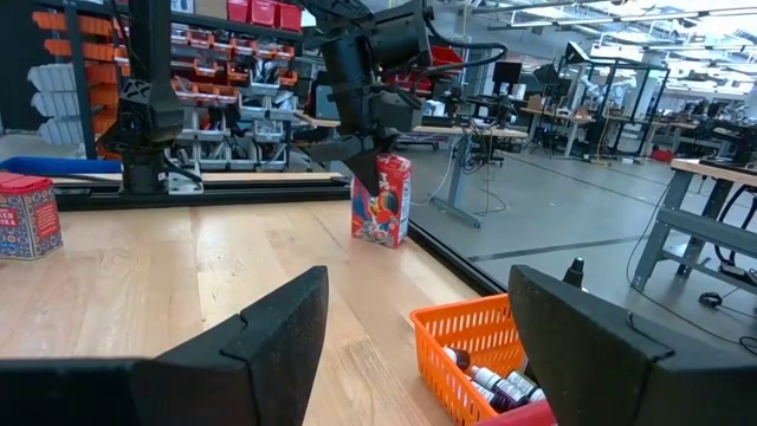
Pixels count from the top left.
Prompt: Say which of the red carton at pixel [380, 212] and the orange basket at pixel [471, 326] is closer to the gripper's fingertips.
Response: orange basket

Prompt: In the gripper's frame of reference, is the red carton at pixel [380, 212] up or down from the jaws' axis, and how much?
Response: down: 13.0 cm

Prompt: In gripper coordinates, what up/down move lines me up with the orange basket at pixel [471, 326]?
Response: down: 15.1 cm

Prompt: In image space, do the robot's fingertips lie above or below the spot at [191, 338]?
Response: above

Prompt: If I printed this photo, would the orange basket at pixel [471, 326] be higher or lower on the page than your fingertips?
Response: lower

